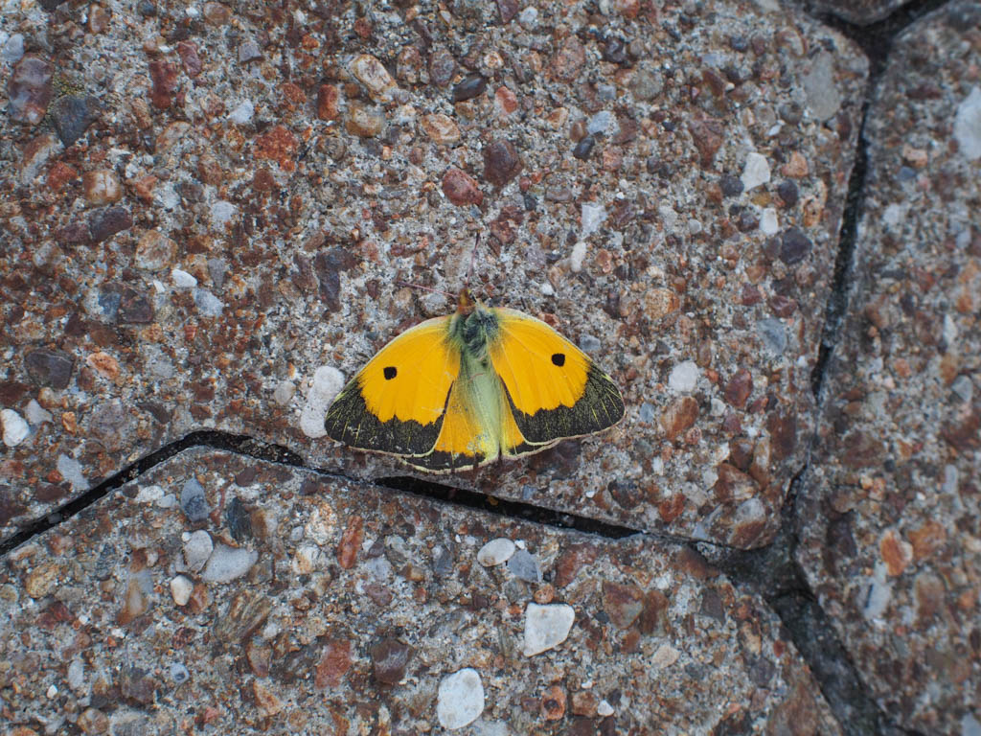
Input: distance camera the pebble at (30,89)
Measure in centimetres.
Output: It's about 16.1 cm away.
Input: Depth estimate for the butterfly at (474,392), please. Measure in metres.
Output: 0.170 m or so.
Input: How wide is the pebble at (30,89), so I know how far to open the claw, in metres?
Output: My estimate is 0.007 m.
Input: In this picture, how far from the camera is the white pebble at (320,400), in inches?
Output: Looks like 6.8 in.
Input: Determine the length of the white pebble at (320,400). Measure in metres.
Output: Probably 0.013 m.
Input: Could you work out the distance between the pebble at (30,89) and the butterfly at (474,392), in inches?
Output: The distance is about 3.4 in.
